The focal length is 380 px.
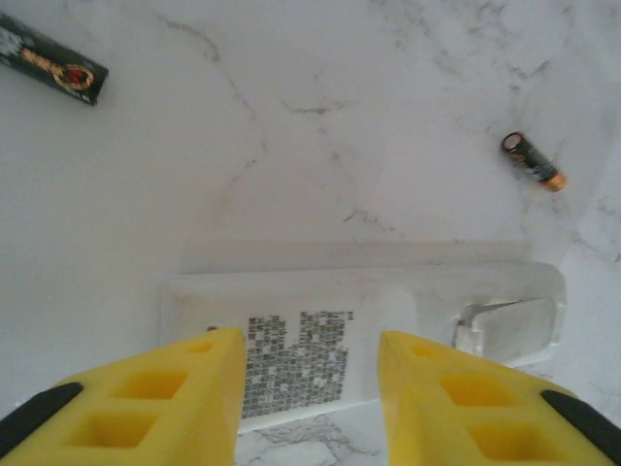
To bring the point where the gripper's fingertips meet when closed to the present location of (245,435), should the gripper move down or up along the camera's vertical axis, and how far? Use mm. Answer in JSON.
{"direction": "down", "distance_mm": 43}

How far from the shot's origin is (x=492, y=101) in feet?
0.542

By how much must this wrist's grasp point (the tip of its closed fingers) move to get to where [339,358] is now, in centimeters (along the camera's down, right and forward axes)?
(1.2, 0.9, 2.8)

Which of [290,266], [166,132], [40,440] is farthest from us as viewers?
[290,266]

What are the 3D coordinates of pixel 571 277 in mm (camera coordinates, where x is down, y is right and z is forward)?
(27, 154, 221)

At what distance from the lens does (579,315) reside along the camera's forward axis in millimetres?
232

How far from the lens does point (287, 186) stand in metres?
0.126

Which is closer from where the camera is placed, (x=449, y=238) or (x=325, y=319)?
(x=325, y=319)

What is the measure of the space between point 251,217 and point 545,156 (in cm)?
15.7

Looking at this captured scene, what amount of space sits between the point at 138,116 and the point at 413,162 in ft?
0.327

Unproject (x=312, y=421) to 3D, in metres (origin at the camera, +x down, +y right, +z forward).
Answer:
(0.074, 0.001, 0.147)

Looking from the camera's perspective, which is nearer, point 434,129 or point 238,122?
point 238,122

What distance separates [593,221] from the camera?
0.728 feet

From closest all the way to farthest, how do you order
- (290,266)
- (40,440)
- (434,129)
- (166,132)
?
(40,440), (166,132), (290,266), (434,129)

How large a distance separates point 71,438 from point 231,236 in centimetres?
7.3

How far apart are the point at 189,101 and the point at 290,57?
35 millimetres

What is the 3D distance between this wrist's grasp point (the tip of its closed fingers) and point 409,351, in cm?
2.7

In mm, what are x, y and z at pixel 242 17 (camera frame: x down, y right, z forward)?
(-62, -20, 110)

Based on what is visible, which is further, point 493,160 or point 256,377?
point 493,160

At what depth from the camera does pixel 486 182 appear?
172mm

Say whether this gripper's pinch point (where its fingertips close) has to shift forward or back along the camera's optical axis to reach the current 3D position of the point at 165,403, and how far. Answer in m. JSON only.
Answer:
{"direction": "back", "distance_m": 0.035}

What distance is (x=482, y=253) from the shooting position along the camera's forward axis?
178 millimetres

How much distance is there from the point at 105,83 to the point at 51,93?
0.012m

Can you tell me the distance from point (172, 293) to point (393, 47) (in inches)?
4.44

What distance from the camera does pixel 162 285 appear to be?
112 mm

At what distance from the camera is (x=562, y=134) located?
193 millimetres

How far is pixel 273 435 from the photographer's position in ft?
0.457
